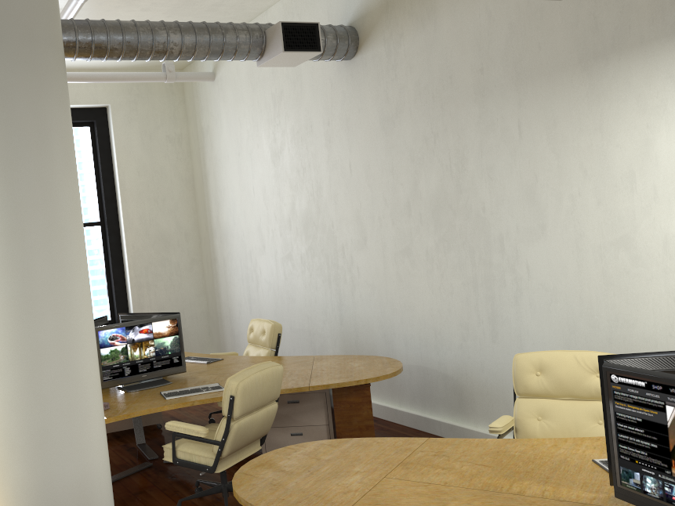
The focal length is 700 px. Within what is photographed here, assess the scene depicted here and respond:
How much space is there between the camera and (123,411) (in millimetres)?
4754

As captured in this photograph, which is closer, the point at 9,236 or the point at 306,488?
the point at 9,236

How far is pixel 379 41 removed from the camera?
6480 millimetres

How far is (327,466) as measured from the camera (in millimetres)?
3447

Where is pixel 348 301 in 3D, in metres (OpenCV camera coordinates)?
(0.10, 0.49, 7.28)

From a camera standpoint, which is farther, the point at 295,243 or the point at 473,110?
the point at 295,243

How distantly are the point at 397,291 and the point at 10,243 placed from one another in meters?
4.47

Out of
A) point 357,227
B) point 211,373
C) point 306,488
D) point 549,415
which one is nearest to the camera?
point 306,488

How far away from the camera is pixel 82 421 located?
272 centimetres

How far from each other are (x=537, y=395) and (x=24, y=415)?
10.1 feet

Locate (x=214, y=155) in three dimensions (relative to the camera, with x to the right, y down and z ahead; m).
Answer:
(-1.67, -1.35, 9.45)

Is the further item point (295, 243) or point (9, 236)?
point (295, 243)

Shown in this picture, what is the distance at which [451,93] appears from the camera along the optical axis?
5.85 m

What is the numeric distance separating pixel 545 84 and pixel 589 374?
1.99m

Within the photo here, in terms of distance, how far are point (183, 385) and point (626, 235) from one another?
327cm

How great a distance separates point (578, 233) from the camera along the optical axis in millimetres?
5089

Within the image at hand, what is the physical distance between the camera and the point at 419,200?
6275 millimetres

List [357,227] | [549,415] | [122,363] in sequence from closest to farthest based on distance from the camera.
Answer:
1. [549,415]
2. [122,363]
3. [357,227]

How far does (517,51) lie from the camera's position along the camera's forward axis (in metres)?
5.32

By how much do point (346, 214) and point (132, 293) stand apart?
3.89m

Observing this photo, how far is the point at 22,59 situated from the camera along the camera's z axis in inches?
102

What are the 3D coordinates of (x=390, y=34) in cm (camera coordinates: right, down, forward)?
(44, -191, 636)

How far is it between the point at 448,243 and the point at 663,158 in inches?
71.8
